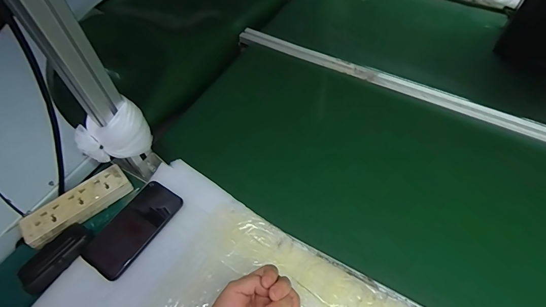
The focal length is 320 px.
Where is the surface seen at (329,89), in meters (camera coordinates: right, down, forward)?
(0.127, -0.143, 0.726)

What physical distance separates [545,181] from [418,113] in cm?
27.5

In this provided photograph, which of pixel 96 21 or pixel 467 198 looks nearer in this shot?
pixel 467 198

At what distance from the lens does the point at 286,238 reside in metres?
0.510

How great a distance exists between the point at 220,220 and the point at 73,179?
287 millimetres

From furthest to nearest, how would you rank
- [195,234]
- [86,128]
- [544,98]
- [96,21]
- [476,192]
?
1. [96,21]
2. [544,98]
3. [476,192]
4. [195,234]
5. [86,128]

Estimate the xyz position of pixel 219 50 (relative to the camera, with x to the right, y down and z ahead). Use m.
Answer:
(-0.138, -0.267, 0.835)

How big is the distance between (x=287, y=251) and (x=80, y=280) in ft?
1.039

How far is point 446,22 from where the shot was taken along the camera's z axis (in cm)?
92.1

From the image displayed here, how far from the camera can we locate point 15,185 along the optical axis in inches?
25.36

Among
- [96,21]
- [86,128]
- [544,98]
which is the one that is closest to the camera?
[86,128]

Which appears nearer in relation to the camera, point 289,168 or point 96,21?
point 289,168

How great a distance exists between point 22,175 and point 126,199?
0.851ft

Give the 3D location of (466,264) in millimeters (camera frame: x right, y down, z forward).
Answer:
(410, 235, 684)

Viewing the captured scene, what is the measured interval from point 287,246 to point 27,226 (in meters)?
0.421

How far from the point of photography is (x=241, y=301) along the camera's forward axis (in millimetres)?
387

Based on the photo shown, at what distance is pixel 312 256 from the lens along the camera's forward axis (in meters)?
0.496

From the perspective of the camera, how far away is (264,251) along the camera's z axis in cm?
50.1

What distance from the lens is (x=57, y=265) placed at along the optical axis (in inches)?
19.31

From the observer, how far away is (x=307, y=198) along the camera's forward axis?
31.12 inches

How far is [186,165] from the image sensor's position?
591 millimetres

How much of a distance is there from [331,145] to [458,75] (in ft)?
1.454

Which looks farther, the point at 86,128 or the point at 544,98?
the point at 544,98
